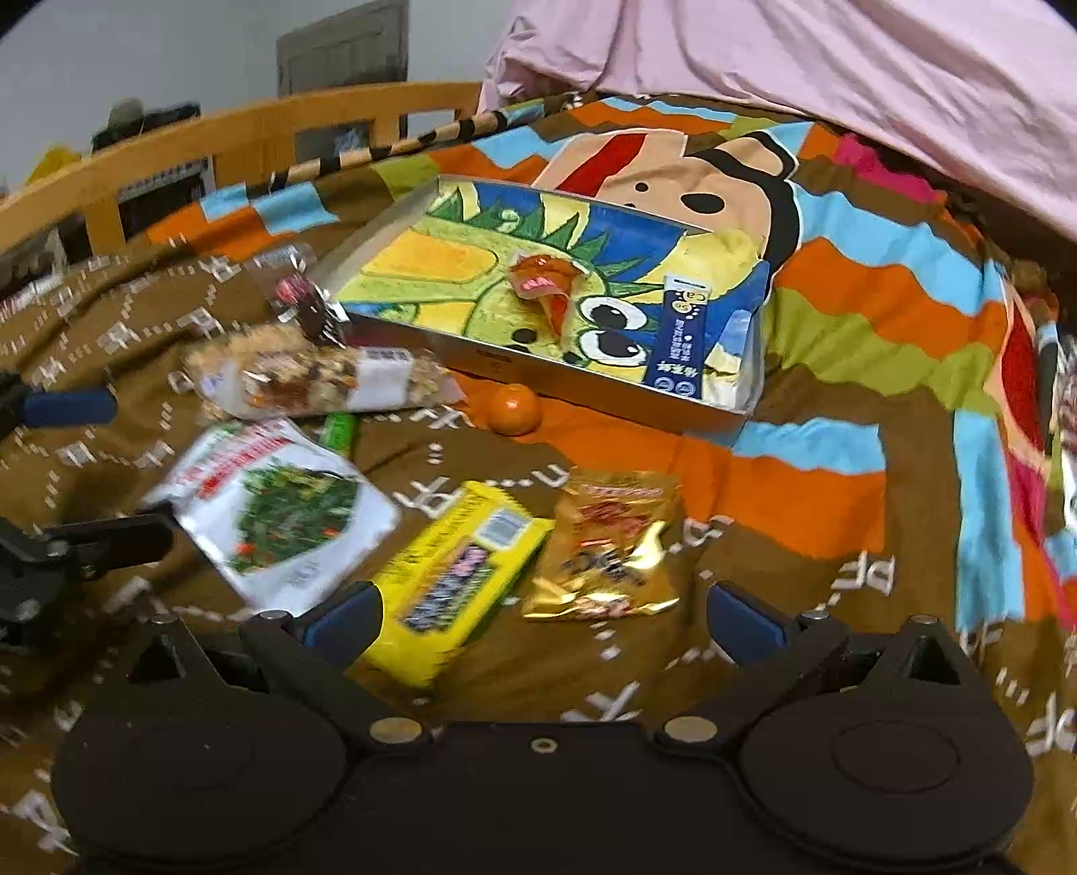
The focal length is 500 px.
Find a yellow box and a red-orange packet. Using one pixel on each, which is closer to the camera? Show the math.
Yellow box: at (458, 579), depth ≈ 20.8 cm
Red-orange packet: at (545, 286), depth ≈ 31.5 cm
Depths: 20.8 < 31.5
Closer to the camera: yellow box
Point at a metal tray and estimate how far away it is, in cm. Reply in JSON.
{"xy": [592, 397], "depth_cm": 31.1}
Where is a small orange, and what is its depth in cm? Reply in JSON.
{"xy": [513, 408], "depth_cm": 29.5}
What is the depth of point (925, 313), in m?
0.35
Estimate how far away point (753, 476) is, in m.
0.27
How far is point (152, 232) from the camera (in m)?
0.37
